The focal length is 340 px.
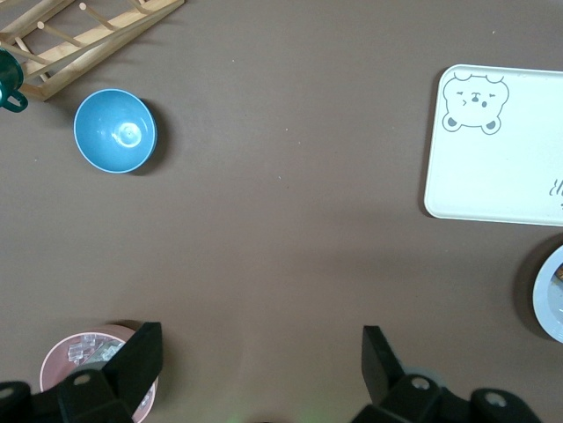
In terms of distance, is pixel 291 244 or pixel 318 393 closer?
pixel 291 244

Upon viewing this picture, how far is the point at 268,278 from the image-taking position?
0.646 metres

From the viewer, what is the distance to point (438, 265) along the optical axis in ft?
2.105

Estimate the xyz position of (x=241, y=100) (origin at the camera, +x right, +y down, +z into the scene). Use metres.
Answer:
(-0.075, -0.201, 0.598)

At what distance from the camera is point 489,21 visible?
576mm

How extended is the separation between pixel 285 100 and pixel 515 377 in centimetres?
70.3

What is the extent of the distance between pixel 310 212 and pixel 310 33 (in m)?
0.311

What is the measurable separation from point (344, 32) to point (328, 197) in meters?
0.285

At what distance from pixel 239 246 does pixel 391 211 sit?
288mm

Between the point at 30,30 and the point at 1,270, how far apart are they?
436mm

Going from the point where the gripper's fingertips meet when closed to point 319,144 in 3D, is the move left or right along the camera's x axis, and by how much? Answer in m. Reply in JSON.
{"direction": "right", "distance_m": 0.074}

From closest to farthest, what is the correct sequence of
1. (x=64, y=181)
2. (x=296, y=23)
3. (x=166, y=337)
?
(x=296, y=23)
(x=64, y=181)
(x=166, y=337)

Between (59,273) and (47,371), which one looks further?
(59,273)

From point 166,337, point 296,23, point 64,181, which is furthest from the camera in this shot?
point 166,337

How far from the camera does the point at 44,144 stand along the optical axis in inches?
23.98

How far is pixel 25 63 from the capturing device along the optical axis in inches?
20.09

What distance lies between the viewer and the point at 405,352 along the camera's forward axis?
66.8 cm

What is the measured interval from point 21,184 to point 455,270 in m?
0.822

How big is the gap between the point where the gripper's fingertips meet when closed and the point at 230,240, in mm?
479

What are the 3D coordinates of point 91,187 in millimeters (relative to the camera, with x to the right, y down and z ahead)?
(-352, -51, 620)

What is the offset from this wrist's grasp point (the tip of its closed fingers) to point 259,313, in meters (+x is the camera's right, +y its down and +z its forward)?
(-0.038, 0.126, 0.492)

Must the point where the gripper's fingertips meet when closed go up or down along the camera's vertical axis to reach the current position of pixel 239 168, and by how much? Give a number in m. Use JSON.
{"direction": "up", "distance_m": 0.146}

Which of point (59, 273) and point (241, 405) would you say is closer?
point (59, 273)

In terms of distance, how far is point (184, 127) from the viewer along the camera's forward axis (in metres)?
0.604

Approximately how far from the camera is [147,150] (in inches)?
23.11

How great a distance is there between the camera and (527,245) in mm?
636

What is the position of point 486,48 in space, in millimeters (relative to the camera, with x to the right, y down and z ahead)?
(348, -288, 583)
